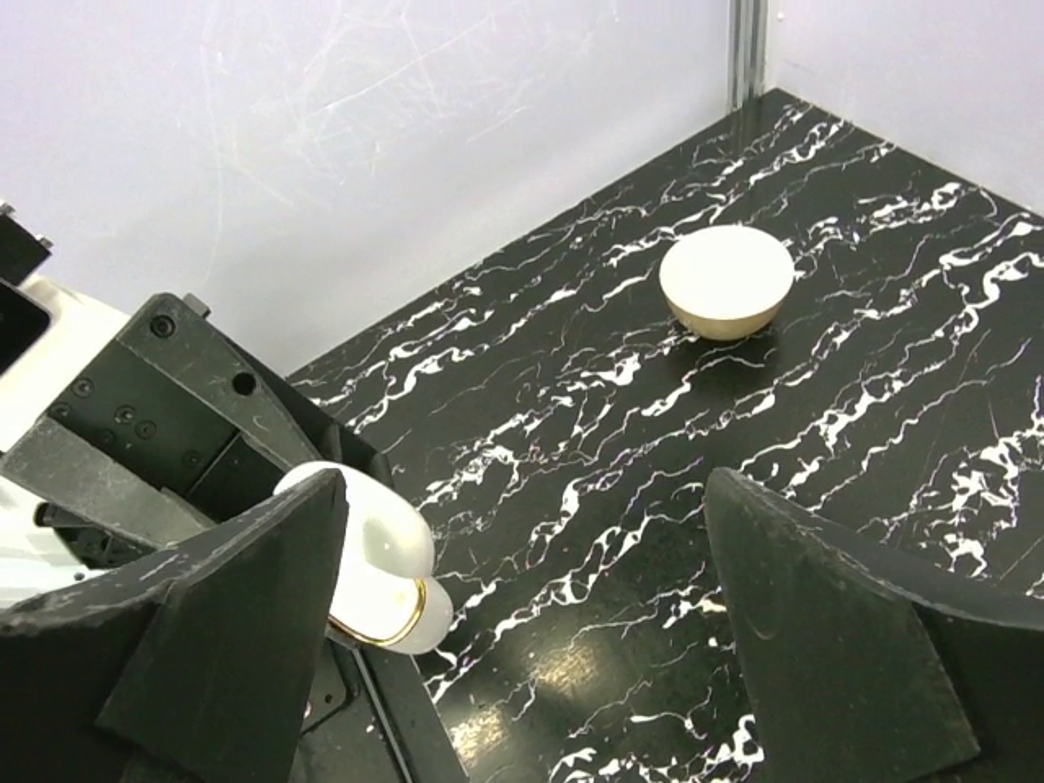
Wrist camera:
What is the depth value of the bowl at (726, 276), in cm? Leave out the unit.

59.9

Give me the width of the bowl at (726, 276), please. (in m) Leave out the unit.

0.116

